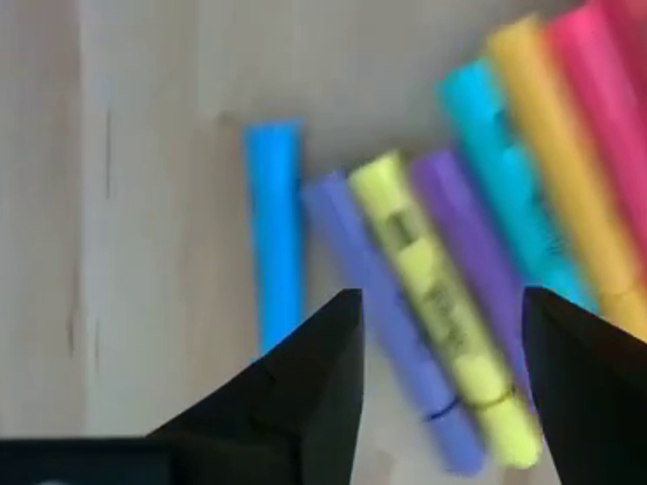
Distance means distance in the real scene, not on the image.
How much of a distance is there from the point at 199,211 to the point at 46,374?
4.11 inches

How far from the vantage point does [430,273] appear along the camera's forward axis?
18.6 cm

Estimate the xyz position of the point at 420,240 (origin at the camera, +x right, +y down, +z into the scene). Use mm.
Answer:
(32, -1, 183)

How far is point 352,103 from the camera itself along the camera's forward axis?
195 millimetres

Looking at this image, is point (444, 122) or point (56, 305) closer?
point (444, 122)

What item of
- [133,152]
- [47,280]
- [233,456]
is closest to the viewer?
[233,456]

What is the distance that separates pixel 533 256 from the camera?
6.85 inches

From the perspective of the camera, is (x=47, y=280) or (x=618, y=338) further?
(x=47, y=280)

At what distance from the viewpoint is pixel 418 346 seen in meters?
0.19

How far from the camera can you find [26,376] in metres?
0.26

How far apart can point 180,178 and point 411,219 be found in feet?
0.30

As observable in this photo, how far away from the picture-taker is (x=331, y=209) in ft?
0.63

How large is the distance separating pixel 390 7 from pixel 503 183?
0.228ft

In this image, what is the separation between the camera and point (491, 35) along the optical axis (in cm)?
16.5

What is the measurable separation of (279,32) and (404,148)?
0.193 feet

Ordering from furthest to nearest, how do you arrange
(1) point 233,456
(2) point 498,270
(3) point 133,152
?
(3) point 133,152, (2) point 498,270, (1) point 233,456

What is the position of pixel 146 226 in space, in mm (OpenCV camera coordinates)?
(-67, -6, 228)

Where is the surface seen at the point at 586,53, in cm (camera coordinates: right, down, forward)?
(7.7, -5.6, 15.5)

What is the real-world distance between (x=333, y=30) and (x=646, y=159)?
110 millimetres

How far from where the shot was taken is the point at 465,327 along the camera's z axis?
7.36 inches

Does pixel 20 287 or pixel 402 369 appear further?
pixel 20 287

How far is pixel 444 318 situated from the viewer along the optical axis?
188 millimetres

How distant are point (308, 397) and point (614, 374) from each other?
3.9 cm
